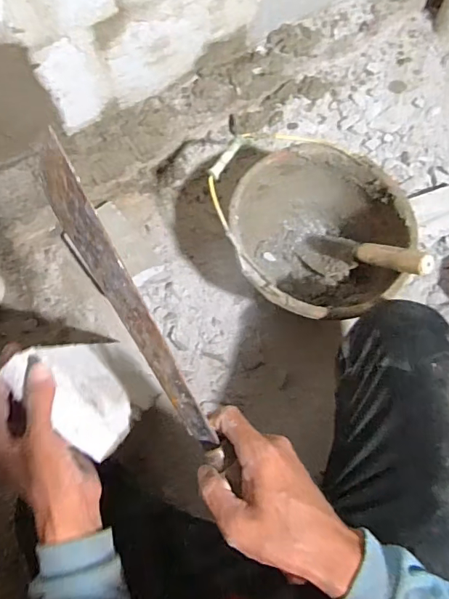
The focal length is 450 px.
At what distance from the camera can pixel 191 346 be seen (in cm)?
83.6

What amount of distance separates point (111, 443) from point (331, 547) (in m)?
0.200

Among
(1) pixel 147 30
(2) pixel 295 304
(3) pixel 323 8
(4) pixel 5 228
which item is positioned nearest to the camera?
(2) pixel 295 304

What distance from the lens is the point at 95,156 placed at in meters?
0.851

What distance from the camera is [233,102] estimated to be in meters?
0.922

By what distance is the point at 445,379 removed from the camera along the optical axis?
503mm

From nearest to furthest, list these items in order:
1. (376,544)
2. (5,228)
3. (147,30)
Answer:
1. (376,544)
2. (147,30)
3. (5,228)

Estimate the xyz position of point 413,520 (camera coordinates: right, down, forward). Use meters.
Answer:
(0.194, 0.227, 0.467)

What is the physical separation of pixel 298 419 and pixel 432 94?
2.428 feet

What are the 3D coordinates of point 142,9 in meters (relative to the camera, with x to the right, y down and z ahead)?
(-0.128, -0.452, 0.708)

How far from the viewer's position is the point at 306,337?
840mm

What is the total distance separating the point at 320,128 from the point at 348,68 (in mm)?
161

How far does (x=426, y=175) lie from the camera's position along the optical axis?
0.907 meters

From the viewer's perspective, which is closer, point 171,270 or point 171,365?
point 171,365

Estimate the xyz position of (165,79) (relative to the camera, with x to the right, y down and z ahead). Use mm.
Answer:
(-113, -418, 865)

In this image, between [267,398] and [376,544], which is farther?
[267,398]

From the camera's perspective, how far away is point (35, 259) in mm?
884

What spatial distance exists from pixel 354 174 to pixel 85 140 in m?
0.498

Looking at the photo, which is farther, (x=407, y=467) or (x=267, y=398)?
(x=267, y=398)

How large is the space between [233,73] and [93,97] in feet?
0.914

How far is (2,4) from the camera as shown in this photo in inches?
23.30

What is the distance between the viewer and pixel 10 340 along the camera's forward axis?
0.850 meters

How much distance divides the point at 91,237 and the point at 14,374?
0.438 feet
